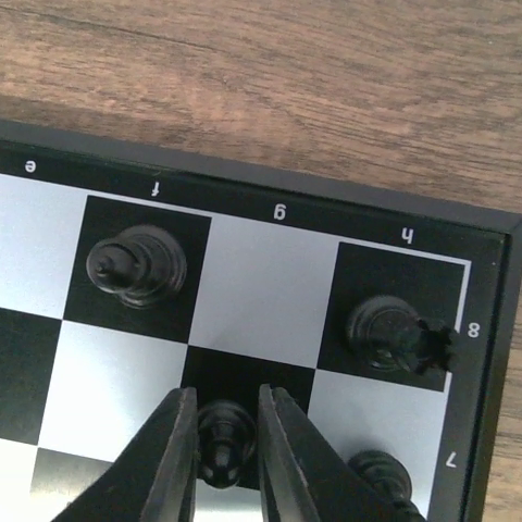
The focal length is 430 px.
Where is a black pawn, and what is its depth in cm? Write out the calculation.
Position in the image: (225, 424)
Opposite edges: (227, 400), (227, 487)
Size in pixels = 487 − 400 = 87 px
Actual size ≈ 1.8 cm
Distance = focal length × actual size ÷ size in pixels = 430 × 1.8 ÷ 87 = 8.9 cm
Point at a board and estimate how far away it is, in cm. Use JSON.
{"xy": [17, 375], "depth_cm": 10.4}
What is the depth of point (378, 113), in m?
0.122
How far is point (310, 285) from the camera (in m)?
0.104
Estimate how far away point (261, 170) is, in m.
0.105
